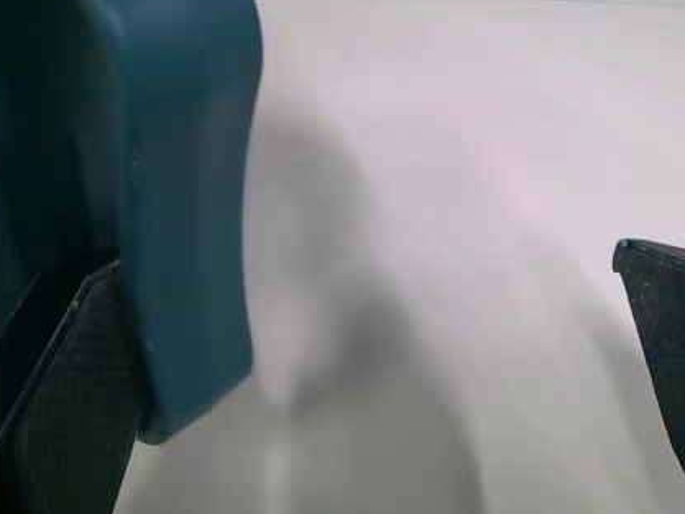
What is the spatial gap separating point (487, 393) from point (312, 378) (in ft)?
0.11

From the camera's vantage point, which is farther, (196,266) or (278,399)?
(278,399)

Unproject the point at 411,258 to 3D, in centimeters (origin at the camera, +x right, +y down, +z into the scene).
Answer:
(1.6, 0.0, 15.3)

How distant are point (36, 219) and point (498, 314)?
97 millimetres

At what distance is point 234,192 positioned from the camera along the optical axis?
7.9cm

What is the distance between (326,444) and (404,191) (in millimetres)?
79

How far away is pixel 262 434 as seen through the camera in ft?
0.37

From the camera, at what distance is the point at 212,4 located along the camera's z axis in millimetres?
64

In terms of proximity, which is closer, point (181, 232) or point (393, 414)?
point (181, 232)

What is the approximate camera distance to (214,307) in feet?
0.28

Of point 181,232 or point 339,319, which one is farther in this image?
point 339,319

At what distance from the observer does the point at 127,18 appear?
0.06m

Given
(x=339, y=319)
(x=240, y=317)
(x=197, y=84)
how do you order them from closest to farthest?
(x=197, y=84), (x=240, y=317), (x=339, y=319)

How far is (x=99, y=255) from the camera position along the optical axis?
0.07 meters

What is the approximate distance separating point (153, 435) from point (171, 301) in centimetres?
2.6

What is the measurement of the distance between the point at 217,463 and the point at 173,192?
2.14 inches

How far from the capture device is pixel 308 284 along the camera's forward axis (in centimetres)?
14.1

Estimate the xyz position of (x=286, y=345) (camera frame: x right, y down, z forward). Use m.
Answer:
(-0.011, 0.017, 0.128)

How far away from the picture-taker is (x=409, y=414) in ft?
0.40

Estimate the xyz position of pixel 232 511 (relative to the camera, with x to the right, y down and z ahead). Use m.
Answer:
(-0.017, 0.039, 0.101)

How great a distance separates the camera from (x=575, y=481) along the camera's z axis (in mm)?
115

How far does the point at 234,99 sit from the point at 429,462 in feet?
0.24

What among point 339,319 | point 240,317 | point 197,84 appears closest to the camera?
point 197,84
